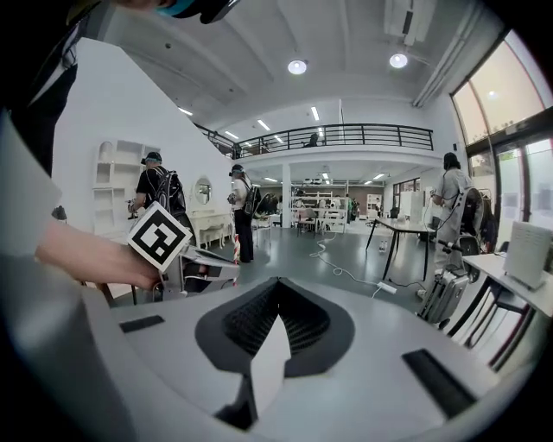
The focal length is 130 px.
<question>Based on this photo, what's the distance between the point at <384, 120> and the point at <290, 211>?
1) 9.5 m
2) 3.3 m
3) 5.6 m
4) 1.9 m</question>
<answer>3</answer>
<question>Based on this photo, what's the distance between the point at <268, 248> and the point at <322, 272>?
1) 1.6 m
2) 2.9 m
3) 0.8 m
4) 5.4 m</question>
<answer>1</answer>
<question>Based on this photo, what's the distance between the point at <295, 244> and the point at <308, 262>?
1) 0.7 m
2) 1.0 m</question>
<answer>2</answer>
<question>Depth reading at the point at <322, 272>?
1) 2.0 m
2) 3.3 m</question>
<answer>1</answer>
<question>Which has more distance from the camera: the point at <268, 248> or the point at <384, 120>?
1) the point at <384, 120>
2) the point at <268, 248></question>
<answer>1</answer>
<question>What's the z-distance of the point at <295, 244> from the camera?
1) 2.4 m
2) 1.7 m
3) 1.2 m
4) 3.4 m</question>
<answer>4</answer>
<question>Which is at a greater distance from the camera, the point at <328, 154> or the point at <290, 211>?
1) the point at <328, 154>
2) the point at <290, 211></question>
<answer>2</answer>
